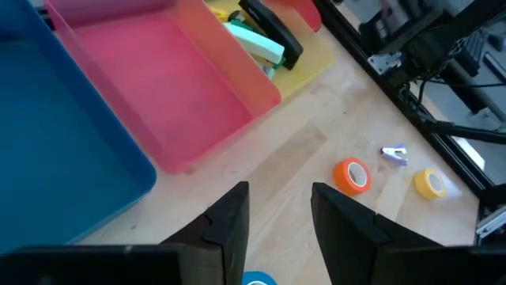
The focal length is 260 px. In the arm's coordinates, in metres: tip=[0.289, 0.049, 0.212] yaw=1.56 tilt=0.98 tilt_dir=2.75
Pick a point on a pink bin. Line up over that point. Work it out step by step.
Pink bin: pixel (182, 83)
Spot straight below the gripper: (168, 253)
Gap right in the picture ~ -0.021 m, after correcting for the viewing angle (in raw pixels, the point is right of the landing spot)
Gap up in the picture ~ 0.233 m
Picture right, in the arm's axes = (cos(yaw), sin(yaw)) = (cos(1.56), sin(1.56)) = (0.011, 1.000)
Picture up, in the arm's axes = (-sin(yaw), cos(yaw)) = (-1.000, 0.011)
Move = gap right * picture right + gap up * picture up = -0.021 * (0.011, 1.000) + 0.233 * (-1.000, 0.011) = (-0.233, -0.018) m
Goal = tip + move = (0.289, 0.049) + (-0.233, -0.018) = (0.056, 0.031) m
Length of the move = sqrt((-0.233)**2 + (-0.018)**2) = 0.234 m
Already lined up (within 0.02 m)? 0.234 >= 0.02, so no
